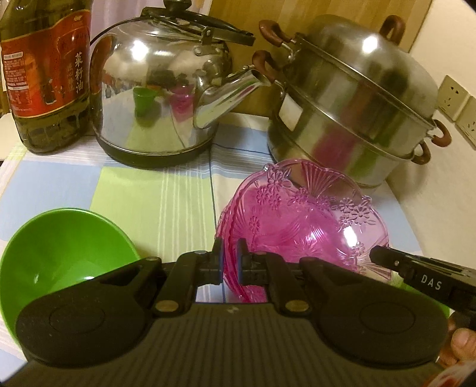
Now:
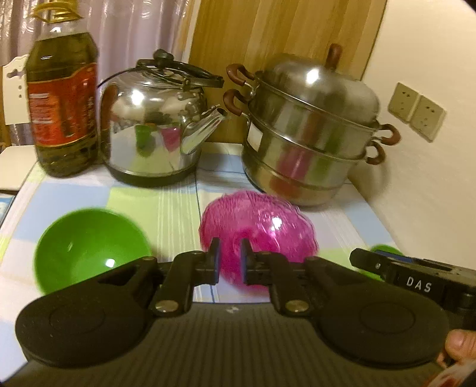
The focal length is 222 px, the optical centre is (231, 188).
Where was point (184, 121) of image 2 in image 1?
[200, 85]
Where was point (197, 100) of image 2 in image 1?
[219, 58]
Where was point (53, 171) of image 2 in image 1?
[34, 147]
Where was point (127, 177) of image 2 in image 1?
[123, 155]
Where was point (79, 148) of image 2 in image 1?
[66, 116]
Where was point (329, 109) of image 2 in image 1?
[391, 93]
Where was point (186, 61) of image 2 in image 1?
[206, 13]
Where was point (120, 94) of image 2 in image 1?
[116, 46]
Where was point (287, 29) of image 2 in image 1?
out of view
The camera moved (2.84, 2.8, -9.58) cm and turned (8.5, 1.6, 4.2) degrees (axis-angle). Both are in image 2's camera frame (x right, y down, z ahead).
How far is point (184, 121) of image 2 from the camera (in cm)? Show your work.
Same point in image 1: (200, 85)
Lens distortion: too large to triangulate
Depth by eye ≈ 36.7 cm
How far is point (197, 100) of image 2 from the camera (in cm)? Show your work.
Same point in image 1: (219, 58)
Lens distortion: too large to triangulate
Depth by eye ≈ 37.3 cm
